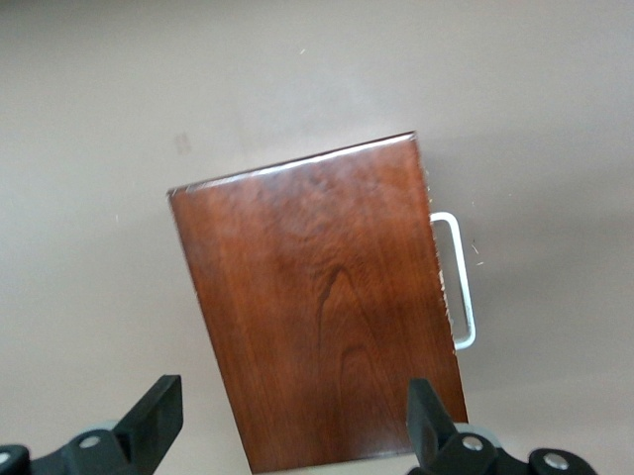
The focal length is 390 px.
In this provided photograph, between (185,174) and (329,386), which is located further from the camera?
(185,174)

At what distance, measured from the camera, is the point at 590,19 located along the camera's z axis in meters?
0.515

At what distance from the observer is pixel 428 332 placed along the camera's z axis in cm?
39.7

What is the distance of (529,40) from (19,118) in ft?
2.544

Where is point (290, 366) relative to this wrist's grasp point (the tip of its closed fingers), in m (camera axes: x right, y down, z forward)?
(-0.022, 0.074, 0.253)

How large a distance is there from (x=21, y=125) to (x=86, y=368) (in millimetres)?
424

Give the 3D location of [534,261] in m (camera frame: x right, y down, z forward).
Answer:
(0.327, 0.031, 0.582)

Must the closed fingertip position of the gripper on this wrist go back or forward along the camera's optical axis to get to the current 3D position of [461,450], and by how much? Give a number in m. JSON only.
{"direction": "back", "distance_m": 0.063}

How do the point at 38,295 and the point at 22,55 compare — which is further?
the point at 38,295

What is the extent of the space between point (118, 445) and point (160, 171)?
0.555 meters

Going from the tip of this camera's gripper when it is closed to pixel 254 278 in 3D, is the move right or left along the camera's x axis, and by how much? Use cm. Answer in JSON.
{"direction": "left", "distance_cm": 5.9}

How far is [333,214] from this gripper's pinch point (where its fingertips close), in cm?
23.7

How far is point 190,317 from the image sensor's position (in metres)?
0.645

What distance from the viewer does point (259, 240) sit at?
393 mm

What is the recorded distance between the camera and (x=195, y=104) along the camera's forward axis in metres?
0.578

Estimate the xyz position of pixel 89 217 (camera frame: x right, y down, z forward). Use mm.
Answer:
(-379, -40, 626)

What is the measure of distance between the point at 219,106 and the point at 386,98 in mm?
249

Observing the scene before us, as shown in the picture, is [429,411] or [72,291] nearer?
[429,411]

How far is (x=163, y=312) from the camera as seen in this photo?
2.123ft

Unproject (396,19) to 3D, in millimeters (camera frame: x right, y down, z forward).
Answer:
(108, -312, 534)

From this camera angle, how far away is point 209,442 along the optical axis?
2.257 feet

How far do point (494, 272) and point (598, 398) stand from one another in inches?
10.84

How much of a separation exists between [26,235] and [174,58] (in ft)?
1.277

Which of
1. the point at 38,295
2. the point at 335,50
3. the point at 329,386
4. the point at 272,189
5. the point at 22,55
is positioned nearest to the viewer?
the point at 272,189

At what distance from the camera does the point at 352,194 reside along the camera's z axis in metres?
0.377

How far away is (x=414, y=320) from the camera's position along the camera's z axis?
0.396 m

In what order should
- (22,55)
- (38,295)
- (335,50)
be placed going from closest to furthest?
(335,50) → (22,55) → (38,295)
